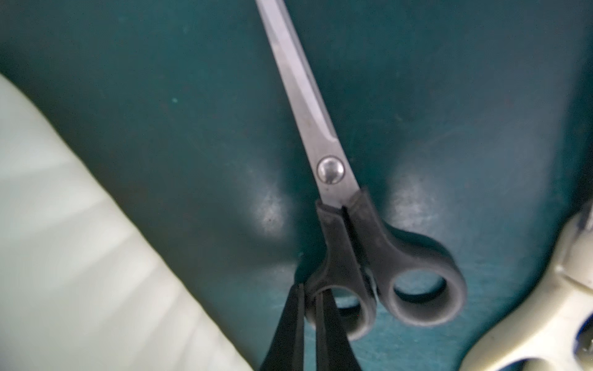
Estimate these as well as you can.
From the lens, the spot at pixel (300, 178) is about 77 mm away.
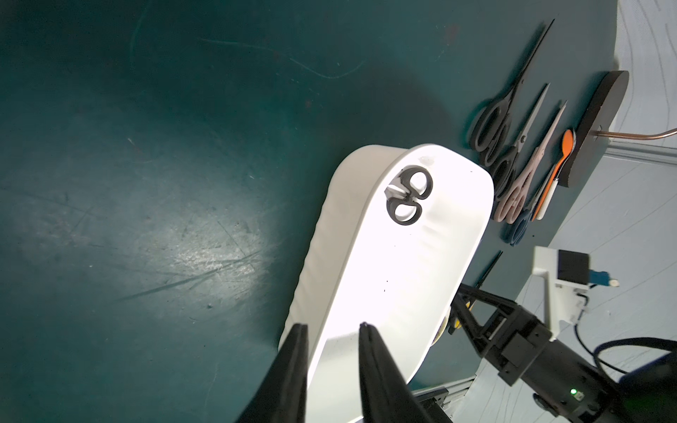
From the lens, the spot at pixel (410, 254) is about 272 mm away.
